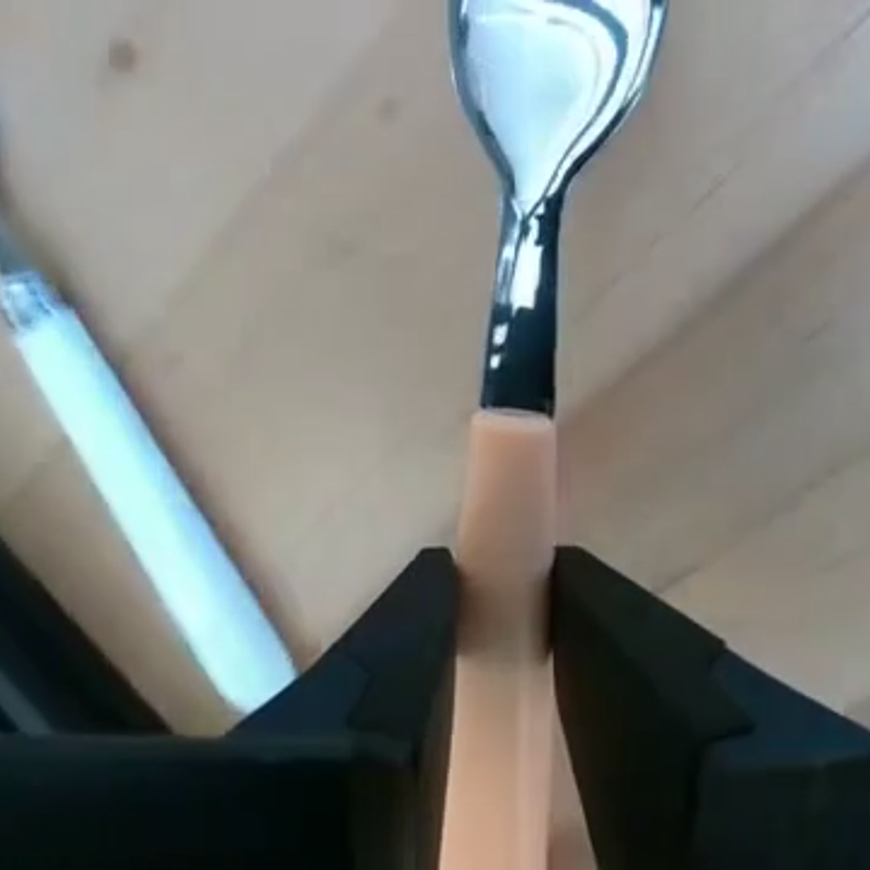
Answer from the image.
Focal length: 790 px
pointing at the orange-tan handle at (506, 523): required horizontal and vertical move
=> 0.0 centimetres right / 1.2 centimetres up.
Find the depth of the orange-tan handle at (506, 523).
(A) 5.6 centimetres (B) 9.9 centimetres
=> (B) 9.9 centimetres
